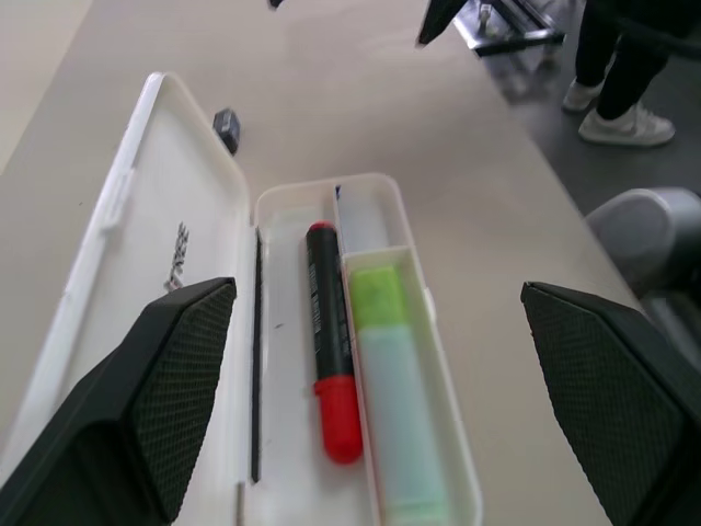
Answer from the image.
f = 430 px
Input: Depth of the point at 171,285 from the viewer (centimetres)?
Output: 15.8 centimetres
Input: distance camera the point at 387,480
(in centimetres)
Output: 16.7 centimetres
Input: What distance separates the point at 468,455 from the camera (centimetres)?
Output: 16.9 centimetres
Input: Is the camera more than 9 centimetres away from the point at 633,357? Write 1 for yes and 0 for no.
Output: 0
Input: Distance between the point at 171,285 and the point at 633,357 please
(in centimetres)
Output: 14.3 centimetres
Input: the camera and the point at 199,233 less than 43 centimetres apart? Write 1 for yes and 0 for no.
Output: 1
